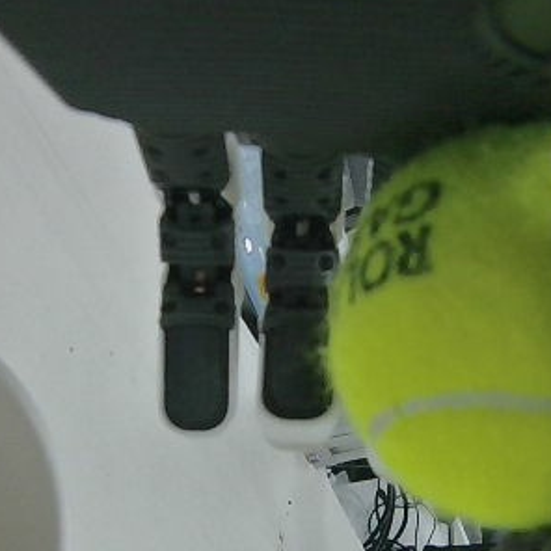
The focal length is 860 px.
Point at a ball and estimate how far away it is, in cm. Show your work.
Position in the image: (466, 371)
Edge pixels: (420, 157), (507, 527)
Apparent size = sqrt((507 - 420)**2 + (527 - 157)**2) = 380 px
True size ~ 4.8 cm
Depth = focal length * true size / apparent size = 860 * 4.8 / 380 = 10.9 cm
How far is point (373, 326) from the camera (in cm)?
10.8
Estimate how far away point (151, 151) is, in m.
0.14
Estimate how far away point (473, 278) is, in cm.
10.0
